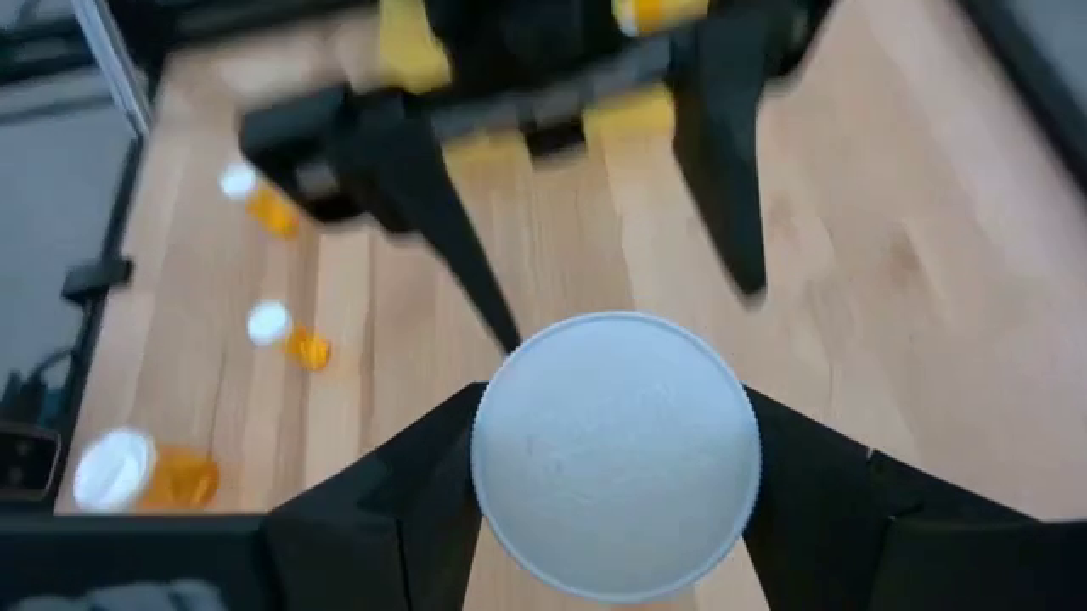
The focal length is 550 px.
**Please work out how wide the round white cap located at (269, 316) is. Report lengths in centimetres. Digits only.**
2.8

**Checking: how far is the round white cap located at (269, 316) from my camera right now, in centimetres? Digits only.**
34.2

